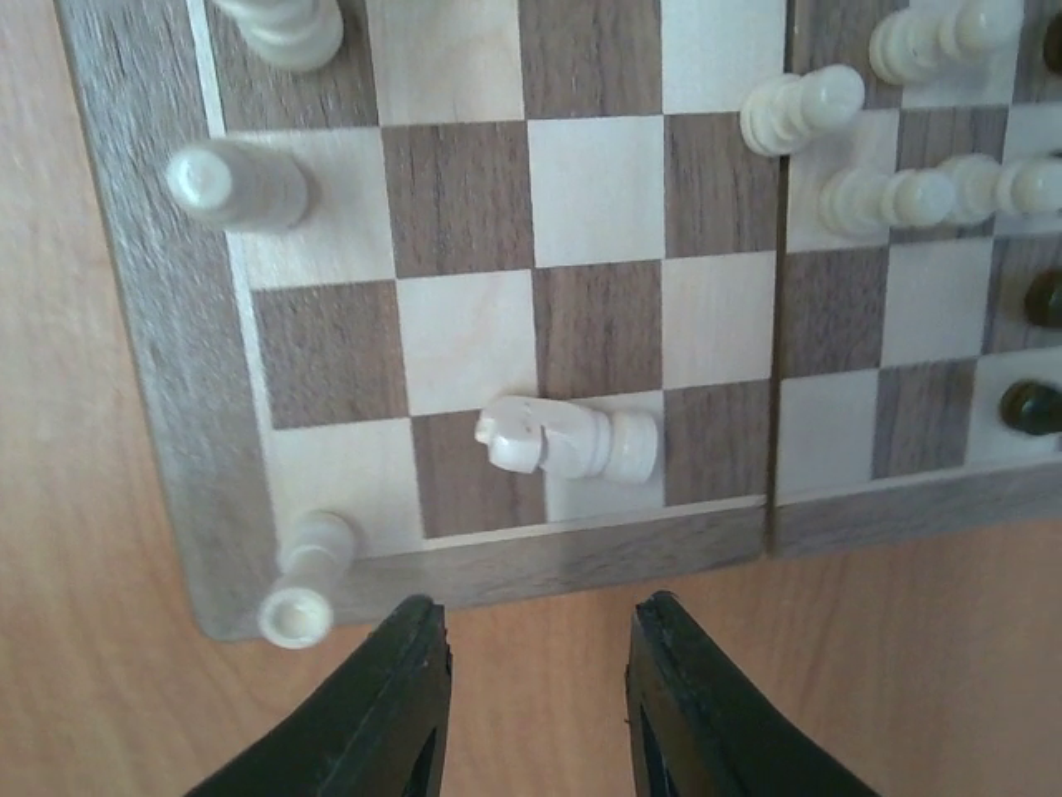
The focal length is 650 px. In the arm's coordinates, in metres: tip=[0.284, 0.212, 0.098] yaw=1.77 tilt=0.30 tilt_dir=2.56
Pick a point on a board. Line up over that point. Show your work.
Board: pixel (548, 216)
Where the gripper would land: (486, 481)
Error right in the image ~ 0.014 m
Error up in the image ~ 0.060 m
Image right, in the arm's axes = (cos(yaw), sin(yaw)) = (cos(1.77), sin(1.77)) = (-0.198, 0.980)
Image up, in the arm's axes = (-sin(yaw), cos(yaw)) = (-0.980, -0.198)
Move = error right * image right + error up * image up = 0.014 * (-0.198, 0.980) + 0.060 * (-0.980, -0.198) = (-0.062, 0.002) m
Target = tip + move = (0.284, 0.212) + (-0.062, 0.002) = (0.222, 0.214) m
Distance to move = sqrt((-0.062)**2 + 0.002**2) = 0.062 m
Lined up to begin with (within 0.02 m)? 0.062 >= 0.02, so no
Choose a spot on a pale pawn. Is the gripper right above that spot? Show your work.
Pale pawn: pixel (790, 108)
Where the gripper would land: (486, 481)
Error right in the image ~ 0.060 m
Error up in the image ~ 0.081 m
Image right, in the arm's axes = (cos(yaw), sin(yaw)) = (cos(1.77), sin(1.77)) = (-0.198, 0.980)
Image up, in the arm's axes = (-sin(yaw), cos(yaw)) = (-0.980, -0.198)
Move = error right * image right + error up * image up = 0.060 * (-0.198, 0.980) + 0.081 * (-0.980, -0.198) = (-0.091, 0.043) m
Target = tip + move = (0.284, 0.212) + (-0.091, 0.043) = (0.193, 0.255) m
Distance to move = sqrt((-0.091)**2 + 0.043**2) = 0.101 m
Lined up (within 0.02 m)? 0.101 >= 0.02, so no
